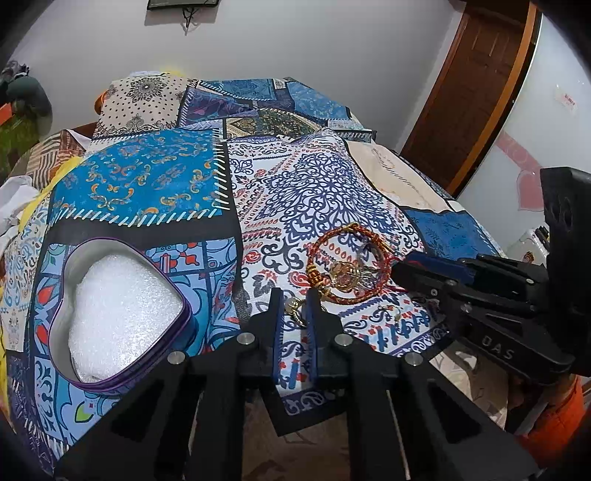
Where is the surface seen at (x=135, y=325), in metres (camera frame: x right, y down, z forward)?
(-0.090, 0.049, 0.097)

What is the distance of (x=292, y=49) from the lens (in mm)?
1054

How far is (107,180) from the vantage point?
177 mm

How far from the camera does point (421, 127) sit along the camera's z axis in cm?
167.9

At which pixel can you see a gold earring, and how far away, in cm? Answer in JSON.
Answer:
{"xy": [293, 306], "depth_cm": 12.0}

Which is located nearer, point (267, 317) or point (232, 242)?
point (267, 317)

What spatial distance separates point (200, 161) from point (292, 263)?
0.176 m

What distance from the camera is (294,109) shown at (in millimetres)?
596

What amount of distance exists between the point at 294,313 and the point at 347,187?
131mm

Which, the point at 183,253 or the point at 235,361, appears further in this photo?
the point at 183,253

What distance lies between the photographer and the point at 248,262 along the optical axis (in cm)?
14.1

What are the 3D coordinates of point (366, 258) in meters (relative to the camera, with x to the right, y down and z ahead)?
(0.049, 0.014, 0.155)

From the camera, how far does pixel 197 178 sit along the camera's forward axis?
21.7cm

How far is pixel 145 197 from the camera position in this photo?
188 mm

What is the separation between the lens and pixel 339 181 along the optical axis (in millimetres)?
204

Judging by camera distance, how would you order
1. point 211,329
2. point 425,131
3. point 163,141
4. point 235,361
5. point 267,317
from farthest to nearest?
point 425,131, point 163,141, point 211,329, point 267,317, point 235,361

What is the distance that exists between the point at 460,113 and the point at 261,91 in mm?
1602

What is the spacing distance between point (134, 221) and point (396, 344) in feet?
0.741
